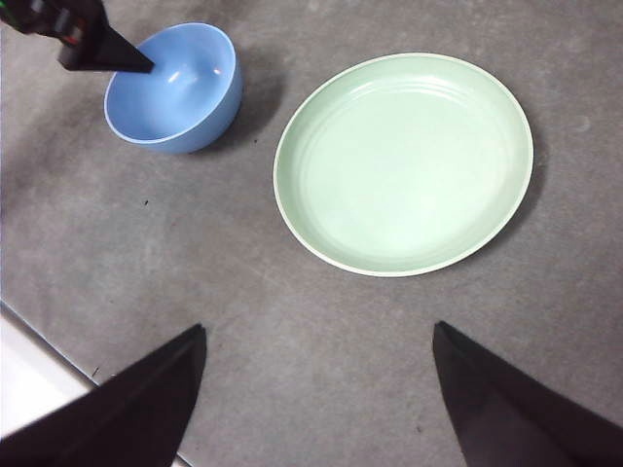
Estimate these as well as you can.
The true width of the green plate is eight inches.
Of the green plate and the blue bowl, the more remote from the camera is the blue bowl.
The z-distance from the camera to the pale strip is fifteen inches.
